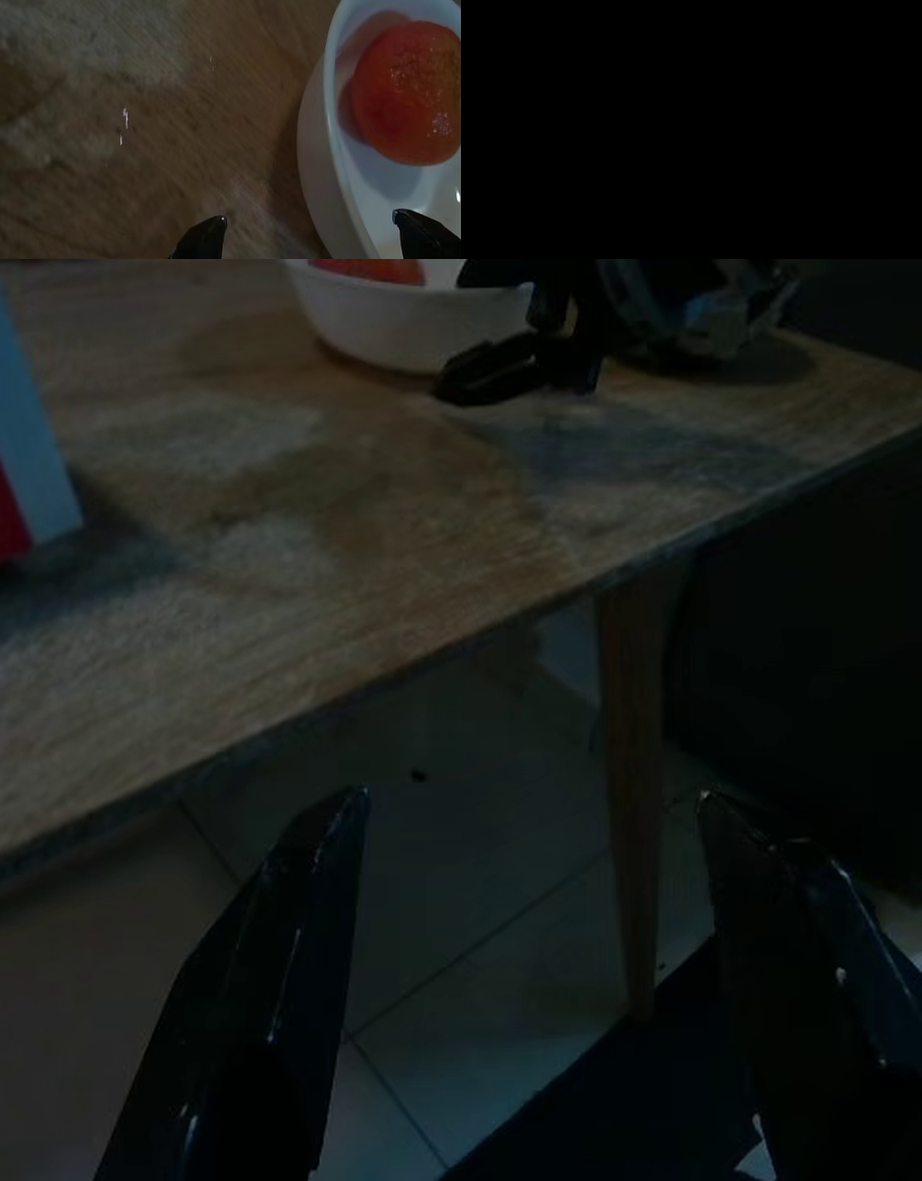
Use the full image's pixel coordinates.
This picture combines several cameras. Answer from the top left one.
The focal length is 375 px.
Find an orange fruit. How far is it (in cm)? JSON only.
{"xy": [414, 89], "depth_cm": 14.5}
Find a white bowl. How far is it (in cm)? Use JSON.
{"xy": [350, 246], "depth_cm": 11.1}
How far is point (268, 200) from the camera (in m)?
0.139
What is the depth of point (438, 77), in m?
0.145
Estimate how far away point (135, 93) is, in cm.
11.9
